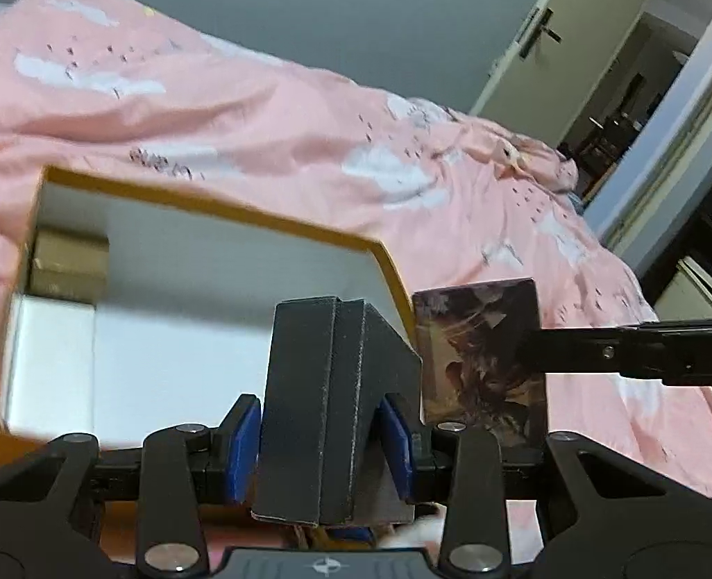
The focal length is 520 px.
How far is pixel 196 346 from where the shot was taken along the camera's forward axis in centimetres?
42.9

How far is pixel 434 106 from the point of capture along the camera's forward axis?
4.361ft

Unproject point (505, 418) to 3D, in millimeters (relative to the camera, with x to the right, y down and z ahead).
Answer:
(67, 57, 219)

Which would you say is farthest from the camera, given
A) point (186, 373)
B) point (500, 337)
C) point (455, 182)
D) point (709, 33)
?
point (709, 33)

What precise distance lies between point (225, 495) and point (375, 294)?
0.38 metres

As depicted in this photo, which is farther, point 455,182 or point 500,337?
point 455,182

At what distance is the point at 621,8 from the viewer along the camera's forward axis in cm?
202.6

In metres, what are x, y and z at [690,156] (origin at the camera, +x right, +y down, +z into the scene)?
(1.517, -0.588, 1.929)

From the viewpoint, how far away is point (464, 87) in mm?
2235

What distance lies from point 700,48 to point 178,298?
3.69 meters

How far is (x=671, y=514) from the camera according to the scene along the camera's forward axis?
63 mm

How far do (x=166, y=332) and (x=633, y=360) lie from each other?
0.36 metres

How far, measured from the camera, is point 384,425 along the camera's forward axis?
134 millimetres

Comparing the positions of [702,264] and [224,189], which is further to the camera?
[702,264]

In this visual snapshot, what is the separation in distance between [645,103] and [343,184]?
5.16 metres

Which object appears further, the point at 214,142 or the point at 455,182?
the point at 455,182

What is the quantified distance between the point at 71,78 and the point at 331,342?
639 millimetres

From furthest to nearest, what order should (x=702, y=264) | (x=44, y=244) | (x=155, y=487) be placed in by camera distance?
(x=702, y=264) > (x=44, y=244) > (x=155, y=487)

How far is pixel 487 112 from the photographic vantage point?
216.0 centimetres

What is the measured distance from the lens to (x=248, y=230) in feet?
1.38

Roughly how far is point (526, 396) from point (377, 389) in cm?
10.4

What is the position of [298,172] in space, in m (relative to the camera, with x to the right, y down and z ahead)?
(-0.078, -0.161, 0.699)

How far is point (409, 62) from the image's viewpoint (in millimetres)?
2107
